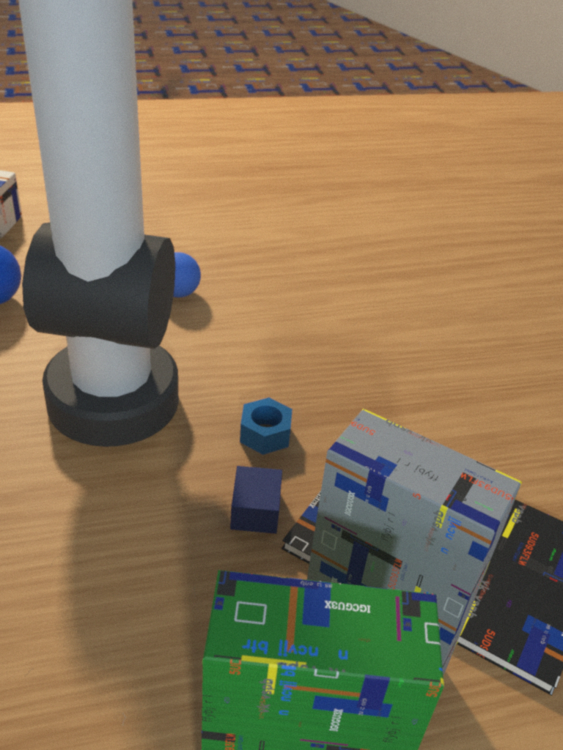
Between the block near (256, 499) and the nut near (267, 416), what's the distance?
(A) 10.2 centimeters (B) 17.6 centimeters
Answer: (A)
Looking at this photo, would you say the nut near (267, 416) is nearer to the camera than the block near (256, 499)?
(A) No (B) Yes
Answer: (A)
What's farther from the viewpoint: the box near (409, 518) or the point at (71, 383)?
(A) the box near (409, 518) (B) the point at (71, 383)
Answer: (B)
Compute the depth of the point at (374, 458) in camera coordinates.
(A) 36.6 centimeters (B) 21.9 centimeters
Answer: (A)
